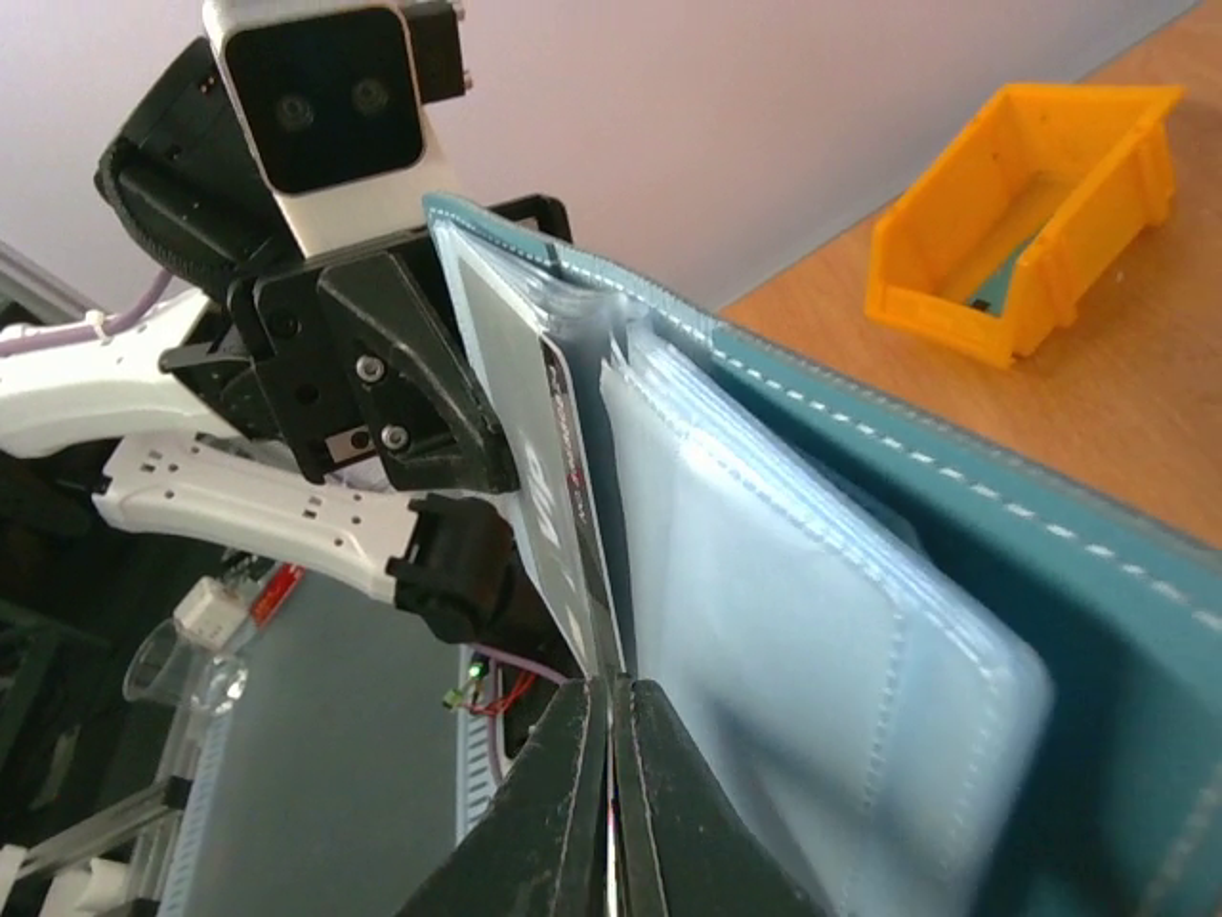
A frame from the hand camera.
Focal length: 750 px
Q1. Exceeds 3.7 in in width: the yellow bin?
A1. yes

